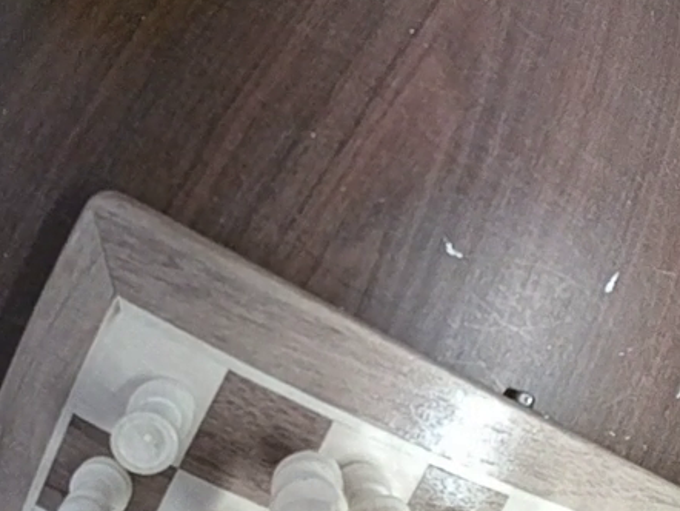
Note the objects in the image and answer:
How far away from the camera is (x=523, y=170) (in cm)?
17.3

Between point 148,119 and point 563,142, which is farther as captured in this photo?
point 563,142

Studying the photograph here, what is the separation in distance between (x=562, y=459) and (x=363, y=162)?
112 millimetres

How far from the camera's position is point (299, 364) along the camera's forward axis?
0.422 feet

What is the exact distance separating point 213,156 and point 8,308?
0.260 feet

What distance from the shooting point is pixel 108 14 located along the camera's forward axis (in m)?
0.146

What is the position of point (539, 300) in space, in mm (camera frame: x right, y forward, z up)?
(69, 171, -15)

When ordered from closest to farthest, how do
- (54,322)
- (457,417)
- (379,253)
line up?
(54,322) < (457,417) < (379,253)

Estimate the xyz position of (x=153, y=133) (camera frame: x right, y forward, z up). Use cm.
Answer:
(-5.6, 14.8, 3.8)

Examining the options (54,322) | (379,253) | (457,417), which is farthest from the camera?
(379,253)

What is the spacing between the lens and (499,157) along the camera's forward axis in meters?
0.171

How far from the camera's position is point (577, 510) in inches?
5.69

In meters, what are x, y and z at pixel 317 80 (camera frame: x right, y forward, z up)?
(-0.007, 0.159, 0.056)

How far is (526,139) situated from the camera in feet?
0.570

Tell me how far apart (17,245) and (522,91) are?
0.178m

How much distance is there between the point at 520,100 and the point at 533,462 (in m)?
0.122

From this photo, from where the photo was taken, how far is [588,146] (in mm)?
180

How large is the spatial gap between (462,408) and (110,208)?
4.25 inches

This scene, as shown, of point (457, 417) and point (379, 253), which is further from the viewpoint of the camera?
point (379, 253)

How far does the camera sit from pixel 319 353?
13.0 cm

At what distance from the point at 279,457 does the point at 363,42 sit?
13.1 centimetres

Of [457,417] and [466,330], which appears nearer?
[457,417]

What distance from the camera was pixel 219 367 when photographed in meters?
0.124
